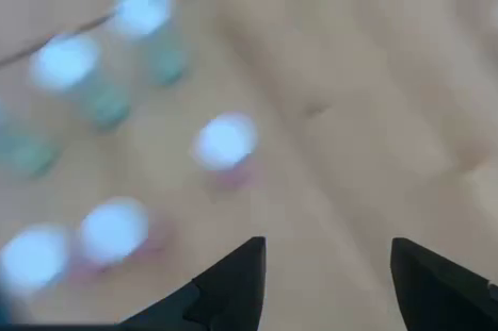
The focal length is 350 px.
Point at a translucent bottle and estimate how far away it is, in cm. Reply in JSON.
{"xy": [68, 73], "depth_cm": 17.3}
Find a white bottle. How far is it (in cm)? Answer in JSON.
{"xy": [142, 19], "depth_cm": 18.2}
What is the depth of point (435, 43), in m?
0.329
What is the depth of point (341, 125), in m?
0.302
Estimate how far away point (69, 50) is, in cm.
17.5
